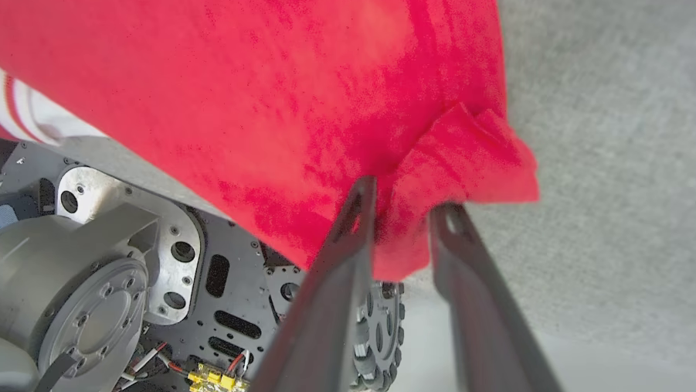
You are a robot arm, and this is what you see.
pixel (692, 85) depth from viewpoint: 82 millimeters
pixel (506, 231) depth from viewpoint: 118 millimeters
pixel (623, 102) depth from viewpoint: 89 millimeters
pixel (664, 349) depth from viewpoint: 120 millimeters
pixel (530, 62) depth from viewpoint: 91 millimeters
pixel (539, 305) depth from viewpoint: 128 millimeters
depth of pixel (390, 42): 95 millimeters
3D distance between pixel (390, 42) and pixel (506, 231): 69 millimeters
